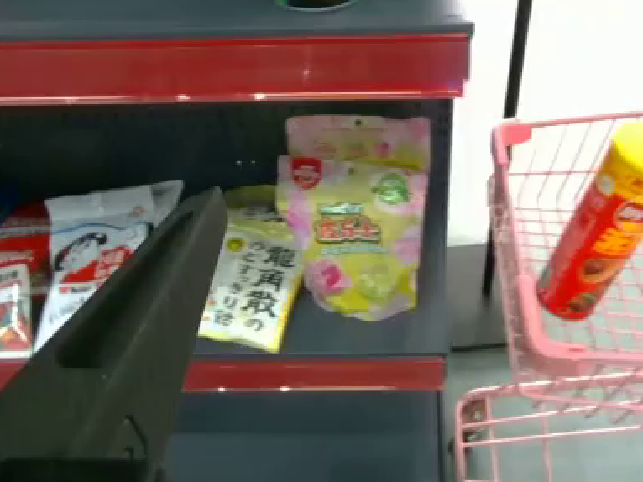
[request] Could you work out the distance between the spot at pixel (284, 242) and the spot at pixel (99, 162)? Use centimeters. Roughly is fine. Tell me briefly.
[reply] roughly 31 cm
[request] How much farther from the viewer is the spot at pixel (99, 162) than the spot at pixel (383, 204)? Use centimeters. Roughly is fine. Tell me briefly.
[reply] 27 cm behind.
[request] depth of the spot at pixel (284, 242)
Use centimeters. Roughly is fine. Tell me briefly.
[reply] 77 cm or so.
[request] Checking: how far is the spot at pixel (24, 165) from my camera right now? Use centimeters. Roughly is fine. Tell me briefly.
[reply] Depth: 88 cm.
[request] Now find how far the spot at pixel (4, 266) is from the spot at pixel (383, 204). Use centimeters. Roughly is fine. Tell me briefly.
[reply] About 51 cm apart.
[request] Need depth of the spot at pixel (308, 397) from the camera. Use centimeters. Roughly is fine. Answer in a sentence.
[reply] The camera is 104 cm from the spot at pixel (308, 397).
[request] Is the spot at pixel (4, 266) nearer to the camera than the spot at pixel (73, 351), or the other way round? Tell me briefly.
[reply] the spot at pixel (73, 351)
